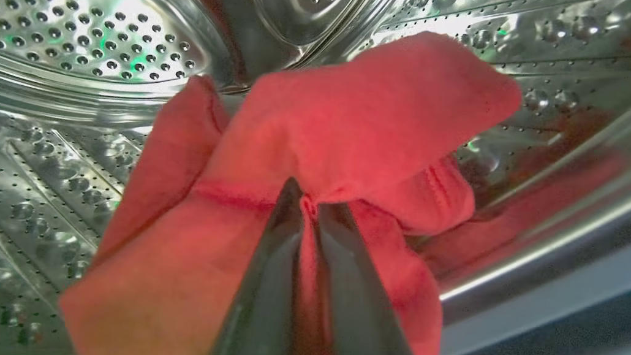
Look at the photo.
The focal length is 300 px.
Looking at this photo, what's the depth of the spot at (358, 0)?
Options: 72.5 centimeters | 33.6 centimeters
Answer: 33.6 centimeters
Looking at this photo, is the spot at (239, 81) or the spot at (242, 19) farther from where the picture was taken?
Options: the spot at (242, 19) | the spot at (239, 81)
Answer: the spot at (239, 81)
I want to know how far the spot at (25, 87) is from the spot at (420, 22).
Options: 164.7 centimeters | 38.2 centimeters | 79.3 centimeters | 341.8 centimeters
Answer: 38.2 centimeters
